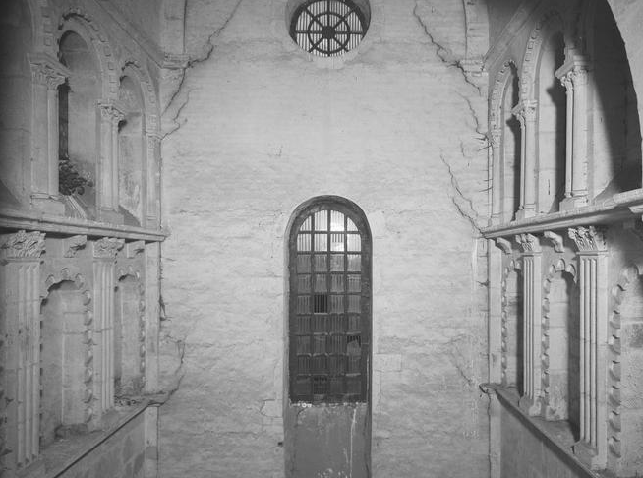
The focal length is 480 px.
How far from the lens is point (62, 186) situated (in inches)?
220

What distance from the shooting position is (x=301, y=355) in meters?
8.00

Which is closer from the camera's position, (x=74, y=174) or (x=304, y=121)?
(x=74, y=174)

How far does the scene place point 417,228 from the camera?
7517mm

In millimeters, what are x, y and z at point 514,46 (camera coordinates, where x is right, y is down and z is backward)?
(2596, -2579, -6344)

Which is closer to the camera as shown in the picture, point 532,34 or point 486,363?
point 532,34

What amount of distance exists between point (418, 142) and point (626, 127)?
3296mm

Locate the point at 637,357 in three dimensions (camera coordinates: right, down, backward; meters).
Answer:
(2.84, 1.06, -4.17)

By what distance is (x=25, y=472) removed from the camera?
4.40 meters

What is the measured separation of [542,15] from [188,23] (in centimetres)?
530

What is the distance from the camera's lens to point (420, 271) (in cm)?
749

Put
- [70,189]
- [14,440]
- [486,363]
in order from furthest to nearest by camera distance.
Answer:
[486,363] > [70,189] > [14,440]

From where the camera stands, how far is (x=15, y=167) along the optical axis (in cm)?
456

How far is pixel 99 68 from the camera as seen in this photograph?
6030 millimetres

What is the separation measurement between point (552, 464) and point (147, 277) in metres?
5.97

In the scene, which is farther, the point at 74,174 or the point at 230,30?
the point at 230,30

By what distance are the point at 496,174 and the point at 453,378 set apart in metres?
3.23

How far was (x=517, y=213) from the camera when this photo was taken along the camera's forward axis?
6.34 metres

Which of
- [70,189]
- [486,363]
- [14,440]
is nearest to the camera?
[14,440]

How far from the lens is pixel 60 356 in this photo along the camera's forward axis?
5.52 metres

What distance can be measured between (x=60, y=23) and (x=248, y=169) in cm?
317

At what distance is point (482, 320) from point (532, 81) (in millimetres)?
3604

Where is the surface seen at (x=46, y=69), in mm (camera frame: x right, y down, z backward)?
(-2642, -1634, -4782)
